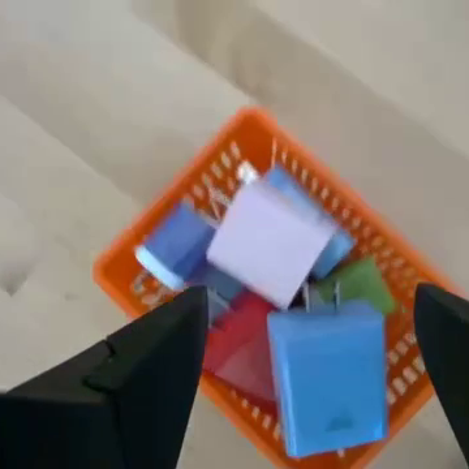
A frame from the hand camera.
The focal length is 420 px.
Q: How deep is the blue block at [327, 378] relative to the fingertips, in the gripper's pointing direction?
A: Around 3.9 centimetres
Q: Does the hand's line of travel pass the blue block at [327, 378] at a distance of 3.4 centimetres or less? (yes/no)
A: No
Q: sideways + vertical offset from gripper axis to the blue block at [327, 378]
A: Right: 1.0 centimetres / down: 5.6 centimetres
